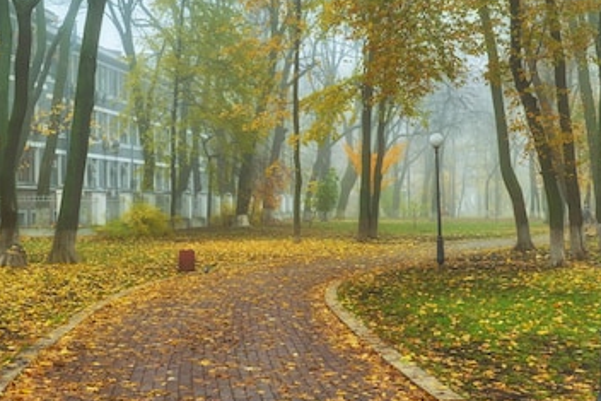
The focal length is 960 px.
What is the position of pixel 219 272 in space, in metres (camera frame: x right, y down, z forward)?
(-1.76, 1.56, 20.80)

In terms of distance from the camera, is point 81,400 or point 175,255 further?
point 175,255

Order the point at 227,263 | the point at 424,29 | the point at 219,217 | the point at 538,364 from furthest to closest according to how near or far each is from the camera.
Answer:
the point at 219,217 > the point at 227,263 > the point at 424,29 > the point at 538,364

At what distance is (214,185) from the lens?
4888 centimetres

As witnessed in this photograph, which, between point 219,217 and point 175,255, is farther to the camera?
point 219,217

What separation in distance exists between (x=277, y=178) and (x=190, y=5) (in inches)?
476

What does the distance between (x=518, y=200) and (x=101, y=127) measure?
32.5 metres

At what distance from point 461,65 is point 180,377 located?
10678 millimetres

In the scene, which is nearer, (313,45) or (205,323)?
(205,323)

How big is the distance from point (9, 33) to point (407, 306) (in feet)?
41.4

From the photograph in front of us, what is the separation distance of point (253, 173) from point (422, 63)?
26.8 m

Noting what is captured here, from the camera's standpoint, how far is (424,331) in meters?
12.3

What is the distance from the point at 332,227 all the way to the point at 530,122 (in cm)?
2474

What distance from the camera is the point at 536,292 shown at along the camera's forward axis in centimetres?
1584

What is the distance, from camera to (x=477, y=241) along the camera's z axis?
3536 cm

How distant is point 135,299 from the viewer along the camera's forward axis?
51.5ft

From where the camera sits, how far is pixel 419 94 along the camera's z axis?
1821cm

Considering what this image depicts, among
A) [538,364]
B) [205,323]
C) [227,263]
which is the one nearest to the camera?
[538,364]

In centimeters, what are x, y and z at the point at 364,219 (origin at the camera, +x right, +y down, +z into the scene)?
(220, 65, 3331)

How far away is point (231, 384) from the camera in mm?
9044

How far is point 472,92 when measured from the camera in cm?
5599

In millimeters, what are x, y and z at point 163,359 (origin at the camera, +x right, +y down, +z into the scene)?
(-1491, 1723, 10360)

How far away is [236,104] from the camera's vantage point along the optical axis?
35.5 meters
